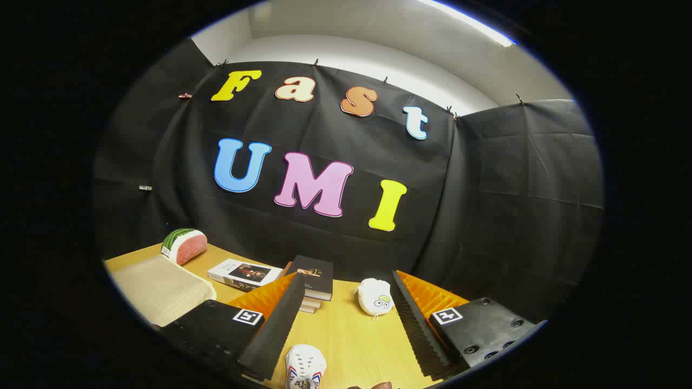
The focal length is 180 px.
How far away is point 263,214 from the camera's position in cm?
83.8

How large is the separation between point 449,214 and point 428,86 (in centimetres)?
116.9

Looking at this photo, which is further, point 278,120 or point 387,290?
point 278,120

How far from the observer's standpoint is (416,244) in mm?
1027

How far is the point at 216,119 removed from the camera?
2.447 feet

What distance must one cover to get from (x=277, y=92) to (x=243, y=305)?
3.894ft

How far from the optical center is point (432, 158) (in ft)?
3.42

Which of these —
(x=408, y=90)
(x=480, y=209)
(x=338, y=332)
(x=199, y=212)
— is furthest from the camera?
(x=408, y=90)

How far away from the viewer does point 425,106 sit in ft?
3.39

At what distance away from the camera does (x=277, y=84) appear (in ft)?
2.68

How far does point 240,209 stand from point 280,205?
0.23m

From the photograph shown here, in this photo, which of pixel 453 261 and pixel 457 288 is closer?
pixel 457 288

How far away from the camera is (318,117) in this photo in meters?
0.88

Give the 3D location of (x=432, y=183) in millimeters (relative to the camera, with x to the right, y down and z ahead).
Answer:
(513, -130, 1042)

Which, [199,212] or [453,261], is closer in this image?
[199,212]

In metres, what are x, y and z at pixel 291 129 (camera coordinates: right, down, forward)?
(-0.324, -0.445, 0.855)

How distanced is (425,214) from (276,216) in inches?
33.93

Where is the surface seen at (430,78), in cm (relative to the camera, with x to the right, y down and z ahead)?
(68.0, -121.5, 104.3)

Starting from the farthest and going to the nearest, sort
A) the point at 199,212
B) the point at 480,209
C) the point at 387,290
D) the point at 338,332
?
the point at 480,209
the point at 199,212
the point at 387,290
the point at 338,332

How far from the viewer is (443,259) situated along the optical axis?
0.95m

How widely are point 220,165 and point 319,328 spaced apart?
39.11 inches

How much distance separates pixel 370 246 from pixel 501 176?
93.5 centimetres

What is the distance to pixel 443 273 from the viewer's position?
0.91 m
